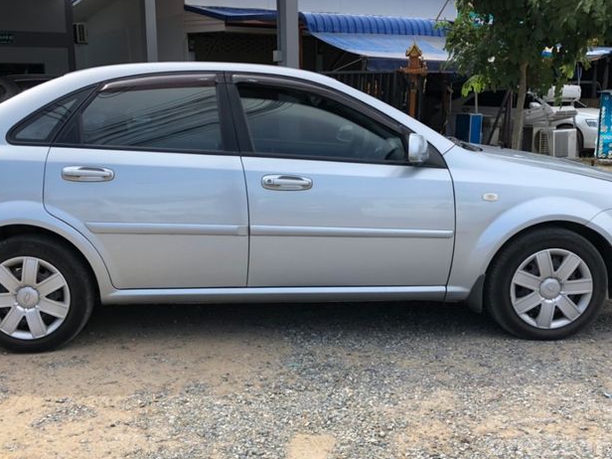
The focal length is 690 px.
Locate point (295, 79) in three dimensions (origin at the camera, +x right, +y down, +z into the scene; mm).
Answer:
(-65, -919, 4210)

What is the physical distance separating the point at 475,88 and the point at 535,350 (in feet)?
16.5

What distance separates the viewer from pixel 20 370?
3.79 m

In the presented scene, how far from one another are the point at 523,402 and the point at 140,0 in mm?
15648

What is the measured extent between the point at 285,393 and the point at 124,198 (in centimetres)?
142

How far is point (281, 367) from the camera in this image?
3901mm

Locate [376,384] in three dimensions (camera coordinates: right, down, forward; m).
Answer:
(0.37, 0.83, 3.70)

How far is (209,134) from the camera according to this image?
4051 mm

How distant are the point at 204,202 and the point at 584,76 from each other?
24.0 meters

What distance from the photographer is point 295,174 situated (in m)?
4.00

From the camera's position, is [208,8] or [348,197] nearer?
[348,197]

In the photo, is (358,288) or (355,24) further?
(355,24)

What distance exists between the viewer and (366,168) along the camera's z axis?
4099 millimetres

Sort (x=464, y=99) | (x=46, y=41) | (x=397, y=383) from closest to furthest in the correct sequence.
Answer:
(x=397, y=383) < (x=464, y=99) < (x=46, y=41)

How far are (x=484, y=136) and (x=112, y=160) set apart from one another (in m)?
12.1

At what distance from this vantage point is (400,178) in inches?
161

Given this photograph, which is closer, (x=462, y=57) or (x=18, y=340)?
(x=18, y=340)

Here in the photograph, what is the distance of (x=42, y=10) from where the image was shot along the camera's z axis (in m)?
20.3

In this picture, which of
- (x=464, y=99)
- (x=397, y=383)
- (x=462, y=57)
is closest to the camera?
(x=397, y=383)

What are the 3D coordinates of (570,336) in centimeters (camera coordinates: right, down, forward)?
(164, 66, 439)

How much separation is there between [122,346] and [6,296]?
0.75 metres

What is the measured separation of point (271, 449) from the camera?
3037 mm

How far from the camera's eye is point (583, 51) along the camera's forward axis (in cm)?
805
